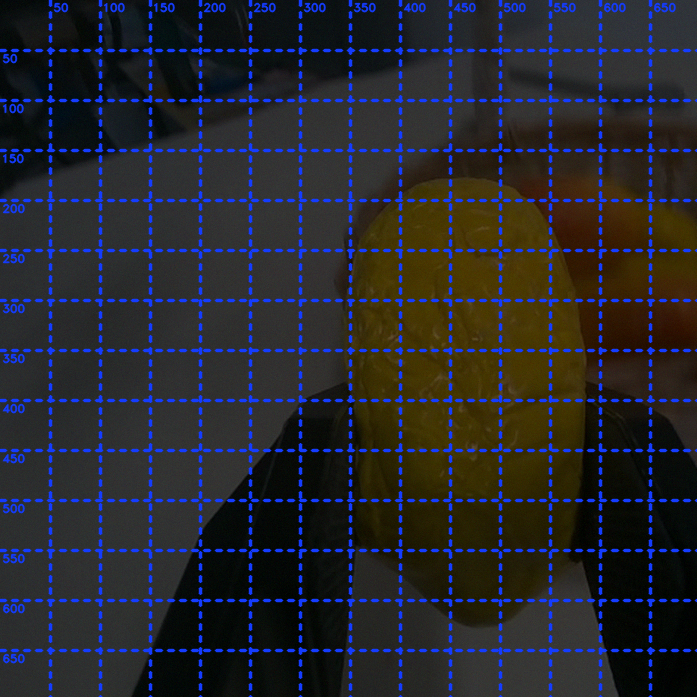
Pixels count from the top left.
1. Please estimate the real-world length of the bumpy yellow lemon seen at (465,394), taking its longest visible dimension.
approximately 7.0 cm
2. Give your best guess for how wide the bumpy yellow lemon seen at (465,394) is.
approximately 3.3 cm
